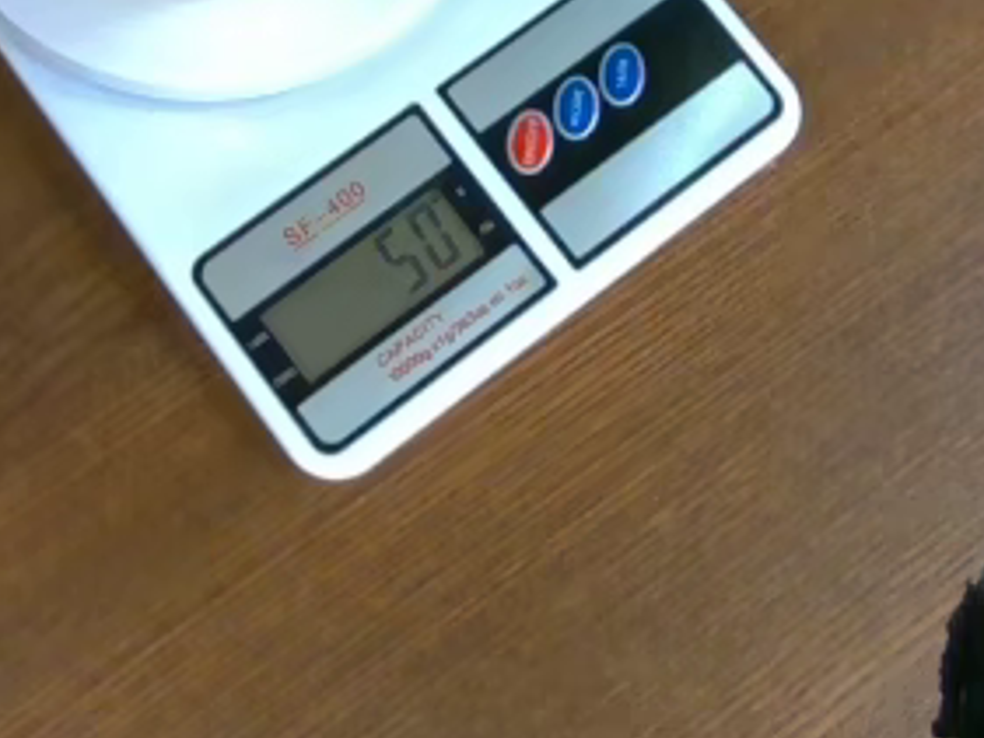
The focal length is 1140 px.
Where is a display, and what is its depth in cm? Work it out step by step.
Location: (414, 253)
Endpoints: (287, 349), (460, 219)
Apparent size = √((460 − 287)² + (349 − 219)²) = 216 px
True size ≈ 5.1 cm
Depth = focal length × true size ÷ apparent size = 1140 × 5.1 ÷ 216 = 26.9 cm
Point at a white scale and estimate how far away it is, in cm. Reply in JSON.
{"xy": [407, 134], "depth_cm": 27.6}
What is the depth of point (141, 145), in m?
0.276
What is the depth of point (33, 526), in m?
0.274
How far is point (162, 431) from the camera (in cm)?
27.9
